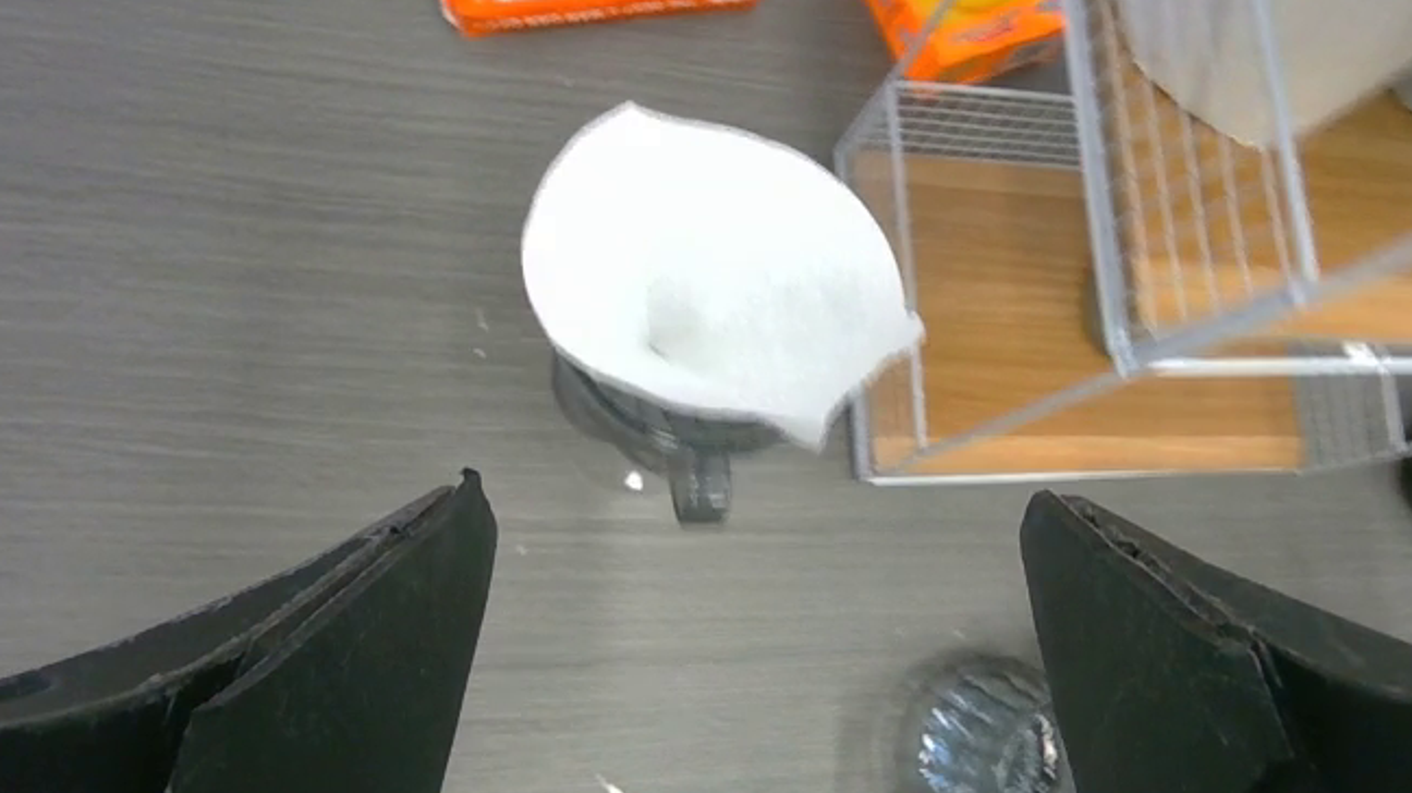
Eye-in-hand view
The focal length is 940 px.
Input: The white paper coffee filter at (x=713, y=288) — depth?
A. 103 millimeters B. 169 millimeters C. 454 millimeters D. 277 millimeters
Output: D
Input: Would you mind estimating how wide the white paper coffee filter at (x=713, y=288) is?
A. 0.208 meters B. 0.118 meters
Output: B
